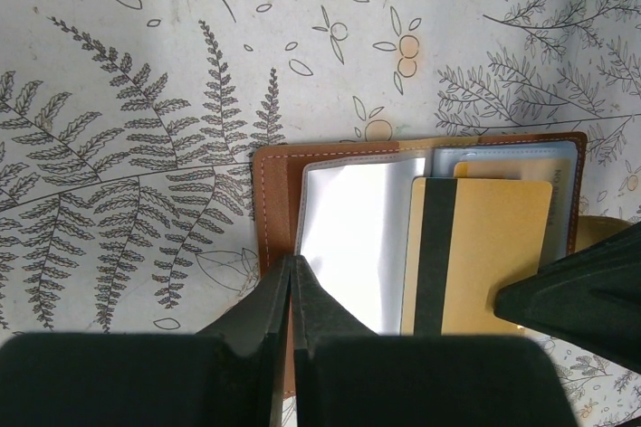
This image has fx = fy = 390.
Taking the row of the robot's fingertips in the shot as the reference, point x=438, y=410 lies below it.
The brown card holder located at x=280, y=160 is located 3.9 cm from the end effector's fingertips.
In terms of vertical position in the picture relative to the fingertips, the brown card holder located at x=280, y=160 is further up.
